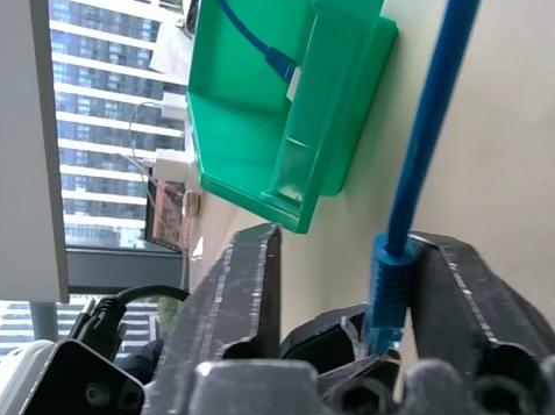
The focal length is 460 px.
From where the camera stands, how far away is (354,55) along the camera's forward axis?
0.22m

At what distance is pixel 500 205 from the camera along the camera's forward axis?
15.2cm

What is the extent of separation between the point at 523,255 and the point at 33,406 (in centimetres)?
16.0

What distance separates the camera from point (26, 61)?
2.586ft

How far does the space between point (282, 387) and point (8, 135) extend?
949mm

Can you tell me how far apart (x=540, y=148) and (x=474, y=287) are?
90 millimetres

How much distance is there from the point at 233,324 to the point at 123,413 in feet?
0.41

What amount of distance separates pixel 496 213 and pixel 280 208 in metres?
0.12

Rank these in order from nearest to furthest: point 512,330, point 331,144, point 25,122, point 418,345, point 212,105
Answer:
point 512,330 < point 418,345 < point 331,144 < point 212,105 < point 25,122

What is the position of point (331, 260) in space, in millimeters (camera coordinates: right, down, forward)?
(33, 33, 281)

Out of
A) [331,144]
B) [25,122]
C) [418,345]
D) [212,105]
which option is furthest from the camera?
[25,122]

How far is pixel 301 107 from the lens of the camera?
23.4cm

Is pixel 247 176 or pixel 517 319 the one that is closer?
pixel 517 319

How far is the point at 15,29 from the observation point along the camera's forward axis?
758mm

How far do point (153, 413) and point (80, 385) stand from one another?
0.390 ft

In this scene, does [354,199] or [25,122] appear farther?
[25,122]

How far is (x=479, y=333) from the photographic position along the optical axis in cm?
6.3

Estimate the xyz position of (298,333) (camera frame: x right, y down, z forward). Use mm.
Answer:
(7, 44, 157)

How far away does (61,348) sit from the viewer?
0.15 metres

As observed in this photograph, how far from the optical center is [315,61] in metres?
0.23

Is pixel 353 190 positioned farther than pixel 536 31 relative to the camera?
Yes

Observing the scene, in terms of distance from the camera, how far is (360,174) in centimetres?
25.8

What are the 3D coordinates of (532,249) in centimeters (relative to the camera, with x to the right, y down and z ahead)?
(7.9, 1.3, 13.7)
